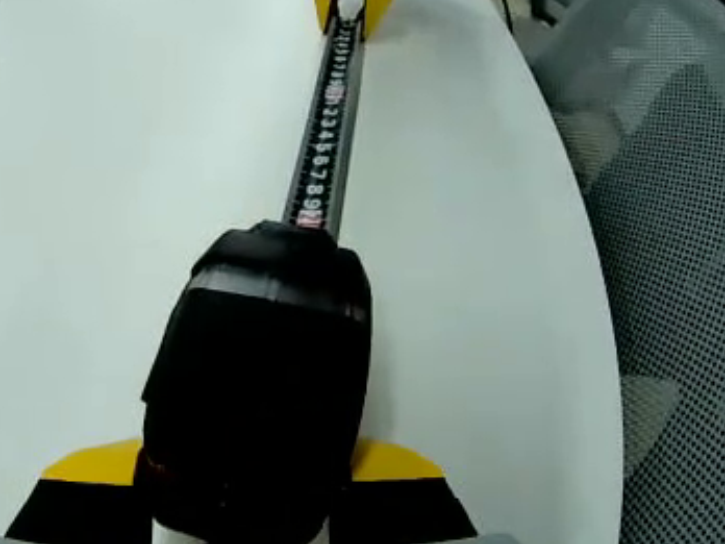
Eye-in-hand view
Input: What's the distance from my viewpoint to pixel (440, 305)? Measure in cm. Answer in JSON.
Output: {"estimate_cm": 19.8}
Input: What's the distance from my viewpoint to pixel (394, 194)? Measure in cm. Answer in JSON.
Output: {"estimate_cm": 22.9}
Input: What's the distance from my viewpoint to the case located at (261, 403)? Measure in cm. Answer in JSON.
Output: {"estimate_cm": 7.6}
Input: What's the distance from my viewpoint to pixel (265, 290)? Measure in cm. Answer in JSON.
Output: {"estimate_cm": 8.0}
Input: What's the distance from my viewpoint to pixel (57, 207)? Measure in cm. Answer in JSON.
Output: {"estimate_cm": 18.5}
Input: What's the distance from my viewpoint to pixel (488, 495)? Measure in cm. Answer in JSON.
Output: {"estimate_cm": 15.5}
